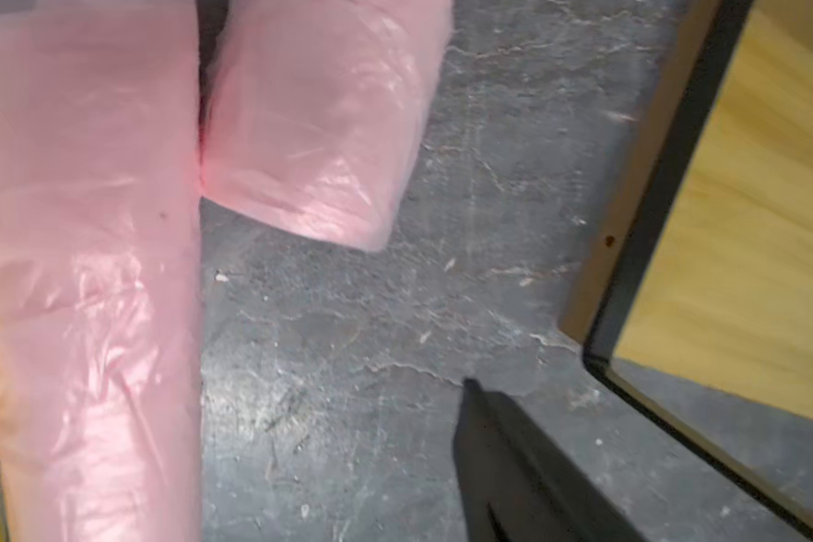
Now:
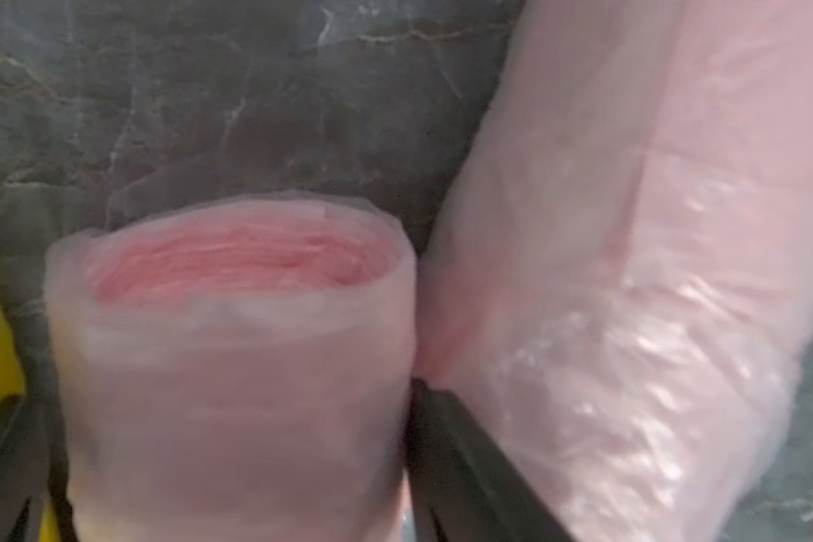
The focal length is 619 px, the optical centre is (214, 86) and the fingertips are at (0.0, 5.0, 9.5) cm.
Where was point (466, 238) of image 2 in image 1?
[234, 0]
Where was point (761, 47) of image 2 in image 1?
out of view
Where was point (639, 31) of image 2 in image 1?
out of view
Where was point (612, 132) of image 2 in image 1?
out of view
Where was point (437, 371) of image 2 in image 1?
[218, 92]
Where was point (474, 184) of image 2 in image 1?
out of view
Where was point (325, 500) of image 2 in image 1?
[127, 121]
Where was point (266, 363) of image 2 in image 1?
[92, 24]
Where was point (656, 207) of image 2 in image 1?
out of view
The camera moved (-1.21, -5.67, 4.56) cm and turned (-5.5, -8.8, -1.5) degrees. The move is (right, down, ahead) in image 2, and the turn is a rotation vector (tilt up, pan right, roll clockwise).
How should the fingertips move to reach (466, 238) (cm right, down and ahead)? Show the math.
Match in image 1: (234, 0)
Lens distortion: small
Corrected for the turn = (234, 0) rotated by (5.5, 8.8, 1.5) degrees = (335, -62)
Shift in y = -62 - 238 = -300 px
Pixels from centre = -62 - 86 = -148 px
Depth = (focal length * move down - pixels from centre * move ahead) / shift = (619 * (-5.67) - (-148) * 4.56) / (-300) = (-3509.73 - (-674.88)) / (-300) = -2834.85 / (-300) = 9.4 cm
Right of the camera = (x - centre x) * depth / focal length = (466 - 214) * 9.4 / 619 = 3.8 cm
Down from the camera = (y - centre y) * depth / focal length = (238 - 86) * 9.4 / 619 = 2.3 cm
Offset = (right, down, depth) - fingertips = (3.8, 2.3, 9.4) - (0.0, 5.0, 9.5) = (3.8, -2.7, -0.1) cm
If I closed now, would that point be between the fingertips? no
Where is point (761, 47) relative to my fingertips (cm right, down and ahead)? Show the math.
Match in image 1: out of view, so can't triangulate
Depth by eye ~ 7.9 cm
Right of the camera = (x - centre x) * depth / focal length = (761 - 214) * 7.9 / 619 = 7.0 cm
Down from the camera = (y - centre y) * depth / focal length = (47 - 86) * 7.9 / 619 = -0.5 cm
Offset = (right, down, depth) - fingertips = (7.0, -0.5, 7.9) - (0.0, 5.0, 9.5) = (7.0, -5.5, -1.6) cm
If I closed now, would that point be between the fingertips? no
